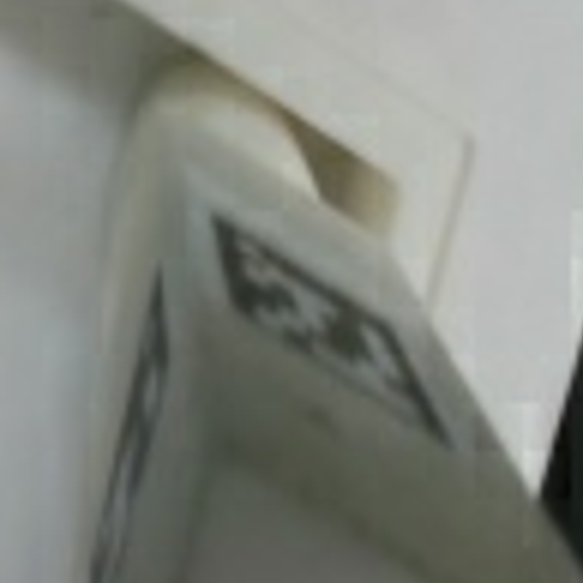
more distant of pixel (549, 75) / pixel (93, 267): pixel (93, 267)
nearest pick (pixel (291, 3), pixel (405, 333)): pixel (405, 333)
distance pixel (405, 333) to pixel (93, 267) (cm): 6.7
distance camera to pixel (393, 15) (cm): 12.6
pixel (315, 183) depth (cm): 13.6
